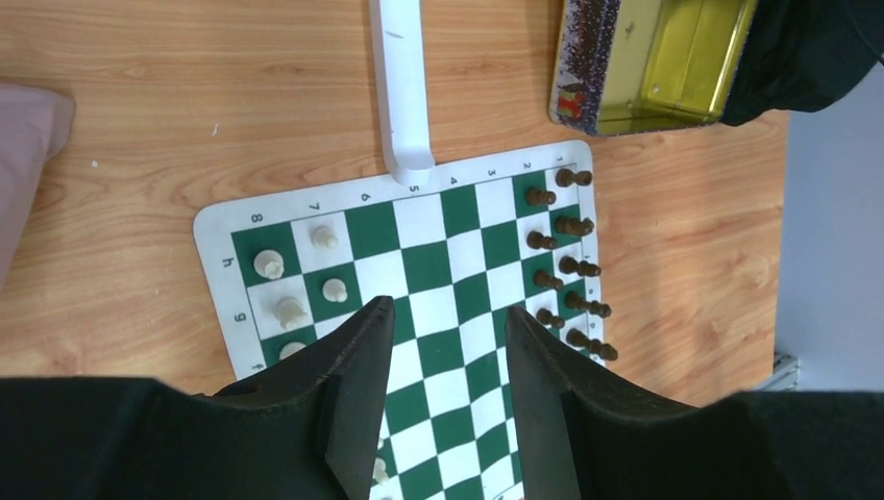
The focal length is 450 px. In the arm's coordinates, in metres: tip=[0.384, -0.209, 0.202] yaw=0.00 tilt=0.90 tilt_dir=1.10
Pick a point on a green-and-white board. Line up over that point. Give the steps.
Green-and-white board: at (438, 261)
Spot straight below the gripper: (316, 255)
Error right in the picture: about 0.095 m
Error up in the picture: about -0.009 m
Picture right, in the arm's axes = (cos(yaw), sin(yaw)) = (cos(0.00), sin(0.00)) = (1.000, 0.000)
Picture up, in the arm's axes = (-sin(yaw), cos(yaw)) = (0.000, 1.000)
Move = error right * picture right + error up * picture up = 0.095 * (1.000, 0.000) + (-0.009) * (0.000, 1.000) = (0.095, -0.009) m
Goal = tip + move = (0.384, -0.209) + (0.095, -0.009) = (0.479, -0.218) m
Length of the move = sqrt(0.095^2 + (-0.009)^2) = 0.095 m
Lined up already (within 0.02 m)? 0.095 >= 0.02, so no
